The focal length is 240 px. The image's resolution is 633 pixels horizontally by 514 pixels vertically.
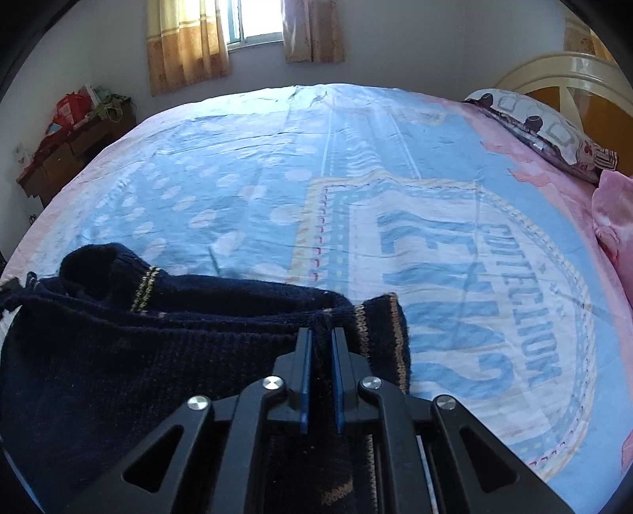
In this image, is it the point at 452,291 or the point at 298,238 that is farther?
the point at 298,238

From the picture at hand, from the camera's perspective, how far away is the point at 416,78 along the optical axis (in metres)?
1.258

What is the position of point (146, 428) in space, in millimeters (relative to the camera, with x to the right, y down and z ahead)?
(-94, 87, 87)

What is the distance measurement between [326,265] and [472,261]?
4.90 inches

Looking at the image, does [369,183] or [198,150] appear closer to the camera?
[369,183]

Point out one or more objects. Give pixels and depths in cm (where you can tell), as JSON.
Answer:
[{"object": "cream headboard", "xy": [562, 67]}, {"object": "wooden cabinet", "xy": [71, 150]}, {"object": "pink blanket", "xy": [613, 214]}, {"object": "striped cuff", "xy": [386, 336], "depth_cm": 11.5}, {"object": "bed sheet", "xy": [356, 178], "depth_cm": 25.2}, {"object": "patterned pillow", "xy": [534, 123]}]

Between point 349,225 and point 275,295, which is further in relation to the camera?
point 349,225

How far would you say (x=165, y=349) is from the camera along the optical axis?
0.110 m

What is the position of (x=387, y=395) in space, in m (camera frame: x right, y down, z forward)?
(0.022, 0.040, 0.067)

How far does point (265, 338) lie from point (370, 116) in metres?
0.483

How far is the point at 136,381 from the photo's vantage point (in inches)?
3.90

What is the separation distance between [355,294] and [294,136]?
300 millimetres

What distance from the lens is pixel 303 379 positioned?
0.079m

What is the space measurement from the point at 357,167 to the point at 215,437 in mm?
286

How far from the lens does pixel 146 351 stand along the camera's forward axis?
11.0 cm

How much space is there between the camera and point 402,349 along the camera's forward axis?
0.113 m

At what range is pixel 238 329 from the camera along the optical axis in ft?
0.390

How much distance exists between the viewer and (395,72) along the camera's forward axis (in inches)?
49.03
